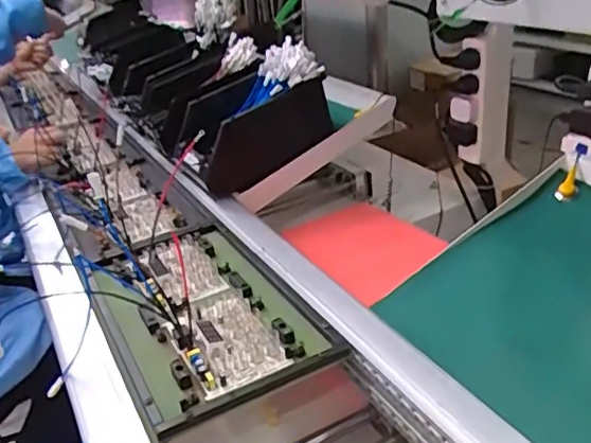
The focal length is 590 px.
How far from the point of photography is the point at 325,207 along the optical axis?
1108 mm

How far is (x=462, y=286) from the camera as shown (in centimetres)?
65.0

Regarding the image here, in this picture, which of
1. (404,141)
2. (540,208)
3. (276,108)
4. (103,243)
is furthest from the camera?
(404,141)

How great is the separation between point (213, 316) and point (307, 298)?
10.6 centimetres

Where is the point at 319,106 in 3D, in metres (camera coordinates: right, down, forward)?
(0.039, -0.186, 0.958)

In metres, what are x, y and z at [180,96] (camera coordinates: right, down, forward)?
(-0.194, -0.210, 0.996)

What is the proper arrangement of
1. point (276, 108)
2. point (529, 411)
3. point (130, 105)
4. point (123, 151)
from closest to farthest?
point (529, 411), point (276, 108), point (123, 151), point (130, 105)

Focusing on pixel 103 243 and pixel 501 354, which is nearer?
pixel 501 354

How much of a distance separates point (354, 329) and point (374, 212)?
0.36 metres

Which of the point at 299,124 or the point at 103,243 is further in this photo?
the point at 299,124

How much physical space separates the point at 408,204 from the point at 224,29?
515 millimetres

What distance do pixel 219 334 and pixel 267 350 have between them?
0.170ft

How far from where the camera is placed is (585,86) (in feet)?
2.62

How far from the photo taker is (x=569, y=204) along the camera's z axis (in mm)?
683

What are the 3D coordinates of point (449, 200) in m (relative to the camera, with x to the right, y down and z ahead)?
(0.280, -0.038, 1.076)

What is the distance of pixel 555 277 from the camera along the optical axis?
622mm

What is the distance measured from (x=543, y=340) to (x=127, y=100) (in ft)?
3.03

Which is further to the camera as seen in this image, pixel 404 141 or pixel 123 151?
pixel 404 141

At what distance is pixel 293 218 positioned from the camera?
108.0 centimetres

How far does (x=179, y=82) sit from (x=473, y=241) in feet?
2.19

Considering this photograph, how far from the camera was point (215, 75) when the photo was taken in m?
1.13

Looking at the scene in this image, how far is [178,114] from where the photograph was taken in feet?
3.30

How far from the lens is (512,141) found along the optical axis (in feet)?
8.37
